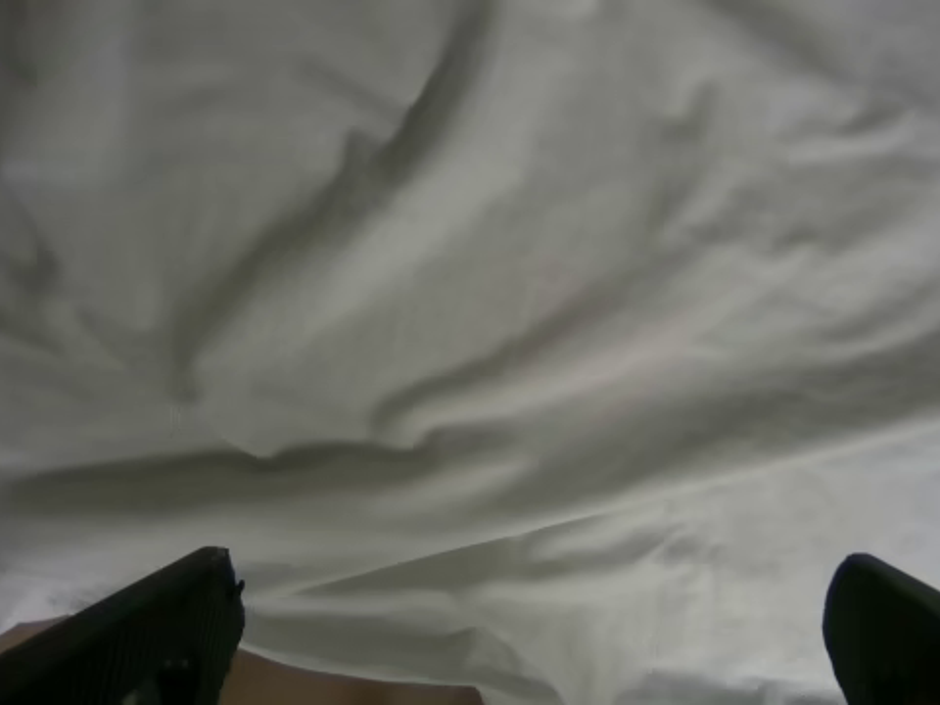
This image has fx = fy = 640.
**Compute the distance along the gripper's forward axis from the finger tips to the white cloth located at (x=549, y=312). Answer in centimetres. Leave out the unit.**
13.7

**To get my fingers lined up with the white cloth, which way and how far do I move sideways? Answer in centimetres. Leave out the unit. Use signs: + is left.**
-0.5

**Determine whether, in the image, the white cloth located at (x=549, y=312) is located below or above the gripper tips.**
above

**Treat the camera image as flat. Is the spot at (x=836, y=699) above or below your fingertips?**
below

